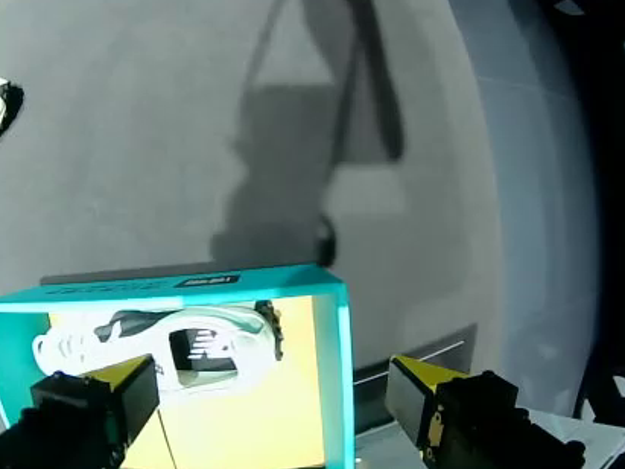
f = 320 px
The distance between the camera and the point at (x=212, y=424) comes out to 13.6 inches.
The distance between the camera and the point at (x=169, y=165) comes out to 13.4 inches.
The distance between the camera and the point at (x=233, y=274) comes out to 12.3 inches.
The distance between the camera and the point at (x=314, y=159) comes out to 14.3 inches.
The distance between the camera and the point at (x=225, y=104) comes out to 13.7 inches.
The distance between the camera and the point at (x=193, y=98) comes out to 13.5 inches.
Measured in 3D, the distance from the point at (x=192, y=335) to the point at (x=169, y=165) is 7.6 inches.
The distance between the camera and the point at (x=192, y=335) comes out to 11.8 inches.
